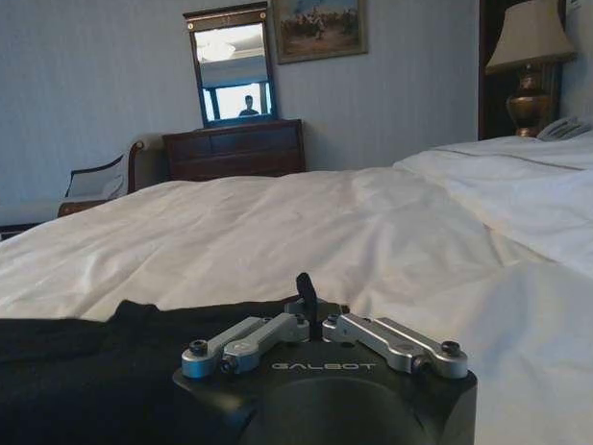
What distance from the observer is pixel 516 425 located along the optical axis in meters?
0.25

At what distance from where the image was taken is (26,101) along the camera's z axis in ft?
11.86

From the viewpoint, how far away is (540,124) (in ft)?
7.01

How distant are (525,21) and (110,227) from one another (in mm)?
2227

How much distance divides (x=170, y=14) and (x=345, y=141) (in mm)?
1950

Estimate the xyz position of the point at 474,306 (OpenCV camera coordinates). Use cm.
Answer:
(17.5, 8.2, 37.0)

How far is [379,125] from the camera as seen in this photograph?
3.47 m

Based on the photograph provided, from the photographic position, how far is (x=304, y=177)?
56.56 inches

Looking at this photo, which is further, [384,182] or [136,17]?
[136,17]

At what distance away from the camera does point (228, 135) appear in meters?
3.09

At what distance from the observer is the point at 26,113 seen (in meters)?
3.64

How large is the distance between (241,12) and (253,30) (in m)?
0.17

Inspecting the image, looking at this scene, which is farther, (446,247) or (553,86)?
(553,86)

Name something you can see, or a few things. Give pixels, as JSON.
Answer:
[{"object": "shirt", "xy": [77, 358]}]

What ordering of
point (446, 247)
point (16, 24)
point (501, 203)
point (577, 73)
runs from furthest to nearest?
point (16, 24), point (577, 73), point (501, 203), point (446, 247)

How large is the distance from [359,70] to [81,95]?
265.0 centimetres

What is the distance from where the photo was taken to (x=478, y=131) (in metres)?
3.40

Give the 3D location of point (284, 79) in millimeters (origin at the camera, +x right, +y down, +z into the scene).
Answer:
(-114, -1306, 3424)
